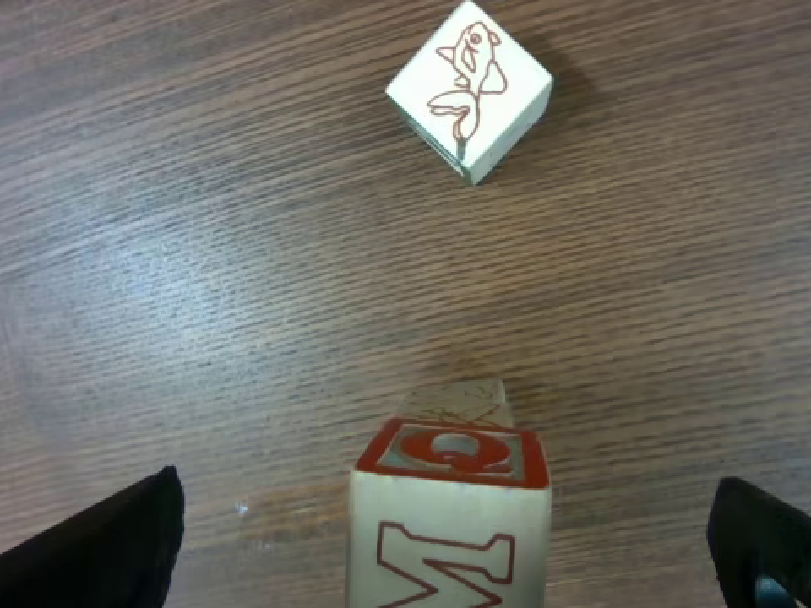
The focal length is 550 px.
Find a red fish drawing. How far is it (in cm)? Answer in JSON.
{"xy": [472, 56], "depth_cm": 13.4}
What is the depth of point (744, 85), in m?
0.156
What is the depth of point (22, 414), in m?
0.188
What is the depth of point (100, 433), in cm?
18.5
